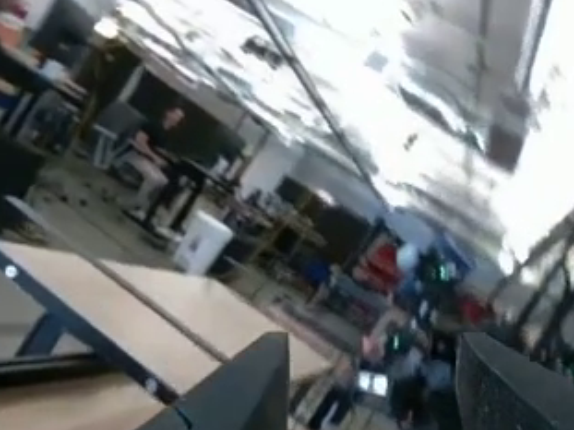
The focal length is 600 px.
Pixel <416, 390> is how far from the camera? Answer in feet. No need to be exact.
2 ft.
Need depth of pixel <191, 122> from the camera. Answer in feet. No need to be exact.
16 ft.
Estimate the distance between the camera and pixel <480, 100>. Answer in feet. No need to be exact.
14 ft.
Would you say pixel <571, 11> sits under 7 ft away from the camera? Answer yes or no.
No.
What is the direct line distance between pixel <8, 275> and pixel <480, 100>? Answer in feet. No need to be exact.
14 ft.
what depth is pixel <512, 69> at
Answer in feet. No need to be exact.
12 ft.
If you stretched a string from pixel <571, 11> straight to pixel <512, 69>, how long would it be? Answer in feet. No need to be exact.
2 ft.
Can you estimate how far pixel <191, 122> is from pixel <85, 320>? Answer in feet. No need to be exact.
15 ft.
